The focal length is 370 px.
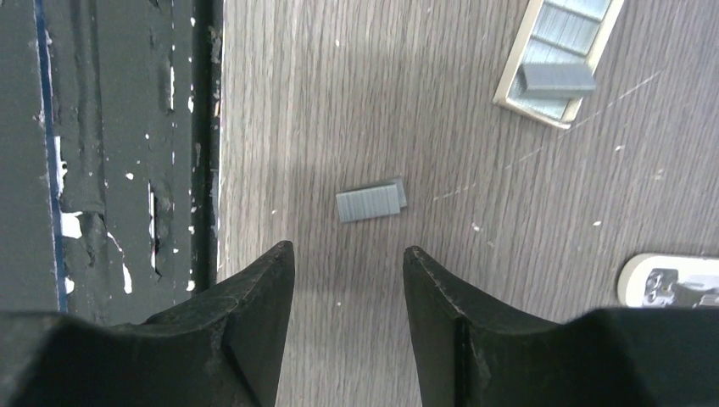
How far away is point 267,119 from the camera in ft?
0.51

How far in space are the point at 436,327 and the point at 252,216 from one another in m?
0.10

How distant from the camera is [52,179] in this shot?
157mm

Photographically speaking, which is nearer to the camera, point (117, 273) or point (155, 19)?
point (155, 19)

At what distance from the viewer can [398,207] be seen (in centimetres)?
16.2

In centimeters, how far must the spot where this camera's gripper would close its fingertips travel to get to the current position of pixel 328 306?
3.8

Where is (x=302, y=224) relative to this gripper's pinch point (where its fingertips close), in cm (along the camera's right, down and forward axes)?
(-2.1, -1.1, 1.6)

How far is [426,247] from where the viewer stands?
0.17 meters

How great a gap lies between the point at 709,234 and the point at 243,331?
0.21 metres

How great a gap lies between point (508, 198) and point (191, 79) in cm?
14.6

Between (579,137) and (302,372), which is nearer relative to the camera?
(579,137)

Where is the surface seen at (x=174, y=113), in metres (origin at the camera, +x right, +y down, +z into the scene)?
(-0.076, -0.040, 0.153)

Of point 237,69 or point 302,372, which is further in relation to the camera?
point 302,372

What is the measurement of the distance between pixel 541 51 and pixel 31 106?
8.22 inches

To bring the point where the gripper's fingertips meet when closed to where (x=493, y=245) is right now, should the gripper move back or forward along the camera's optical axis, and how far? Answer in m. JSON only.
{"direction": "forward", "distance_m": 0.019}

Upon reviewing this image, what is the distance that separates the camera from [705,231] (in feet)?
0.55

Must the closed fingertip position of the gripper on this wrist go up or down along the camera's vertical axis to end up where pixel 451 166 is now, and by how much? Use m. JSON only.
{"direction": "up", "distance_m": 0.036}

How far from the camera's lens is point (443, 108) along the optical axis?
0.510 ft

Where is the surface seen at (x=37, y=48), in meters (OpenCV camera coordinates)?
(-0.127, -0.064, 0.145)

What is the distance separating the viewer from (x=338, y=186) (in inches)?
6.36

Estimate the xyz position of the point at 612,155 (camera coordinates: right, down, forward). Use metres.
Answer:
(0.114, -0.023, 0.160)

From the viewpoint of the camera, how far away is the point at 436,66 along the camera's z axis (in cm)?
15.2

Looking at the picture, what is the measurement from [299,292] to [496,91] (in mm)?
124

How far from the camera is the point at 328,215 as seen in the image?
0.539 feet

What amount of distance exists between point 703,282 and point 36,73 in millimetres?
295
